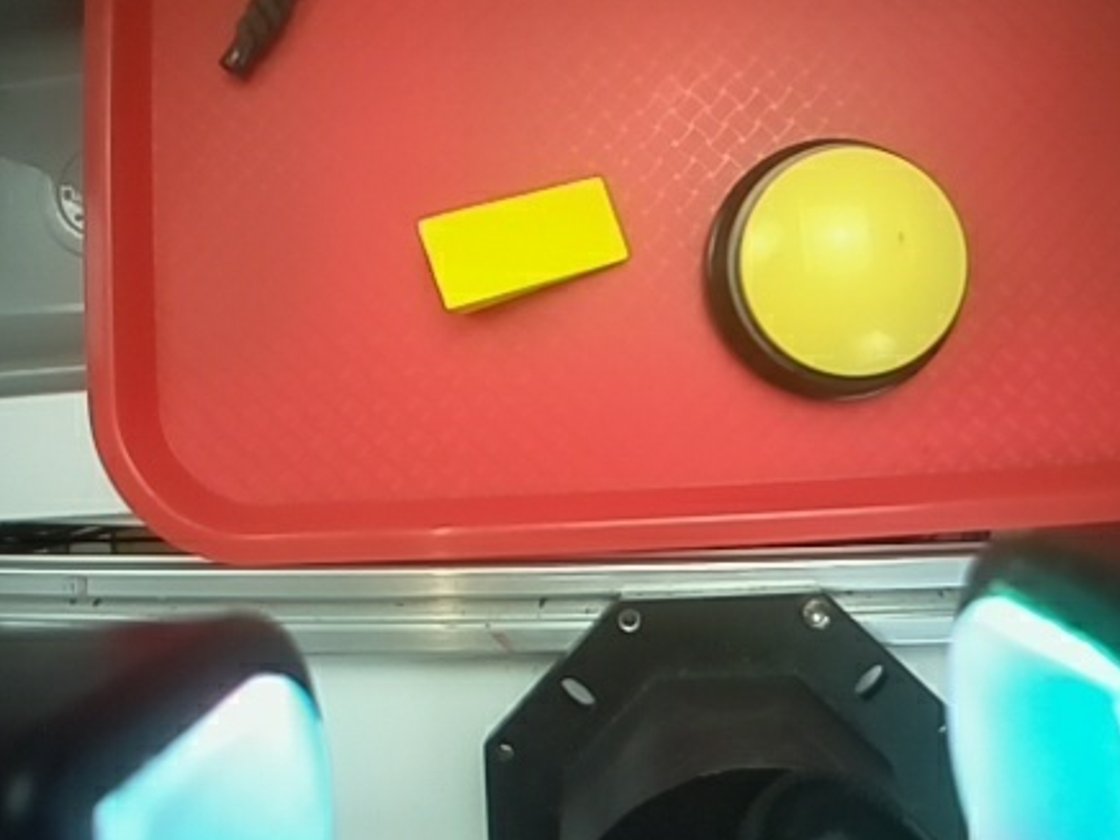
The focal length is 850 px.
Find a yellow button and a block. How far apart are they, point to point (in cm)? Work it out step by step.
Yellow button: pixel (843, 258), depth ≈ 25.7 cm
Block: pixel (522, 242), depth ≈ 27.4 cm
Offset in the image plane ≈ 10.0 cm
Depth offset = 27.4 − 25.7 = 1.7 cm
Total distance = √(offset in the image plane² + depth offset²) = √(10.0² + 1.7²) = 10.1 cm
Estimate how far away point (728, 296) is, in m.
0.27
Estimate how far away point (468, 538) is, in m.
0.28
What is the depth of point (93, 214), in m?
0.28
